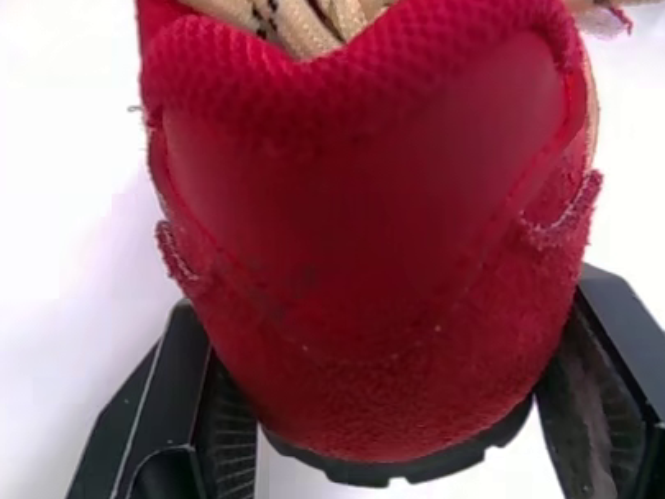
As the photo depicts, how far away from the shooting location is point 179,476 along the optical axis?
6.4cm

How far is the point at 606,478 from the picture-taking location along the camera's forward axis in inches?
2.71

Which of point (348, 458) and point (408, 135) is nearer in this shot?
point (408, 135)

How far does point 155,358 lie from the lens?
0.246 feet

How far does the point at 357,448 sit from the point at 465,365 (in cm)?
1.7

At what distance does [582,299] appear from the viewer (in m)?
0.08

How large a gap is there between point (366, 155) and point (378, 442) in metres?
0.03

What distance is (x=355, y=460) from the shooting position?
0.249 feet

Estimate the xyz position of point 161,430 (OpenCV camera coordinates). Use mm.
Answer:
(-18, 19, 65)

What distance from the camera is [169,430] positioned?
0.07 metres

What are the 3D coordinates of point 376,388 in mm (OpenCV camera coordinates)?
(4, 14, 65)

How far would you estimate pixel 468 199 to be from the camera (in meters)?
0.06

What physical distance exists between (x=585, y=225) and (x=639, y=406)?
1.9cm

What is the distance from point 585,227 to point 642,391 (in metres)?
0.02

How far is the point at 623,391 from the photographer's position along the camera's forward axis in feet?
0.22

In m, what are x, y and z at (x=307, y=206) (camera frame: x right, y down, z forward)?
(-0.002, -0.004, 0.056)

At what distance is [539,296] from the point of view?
0.07 m
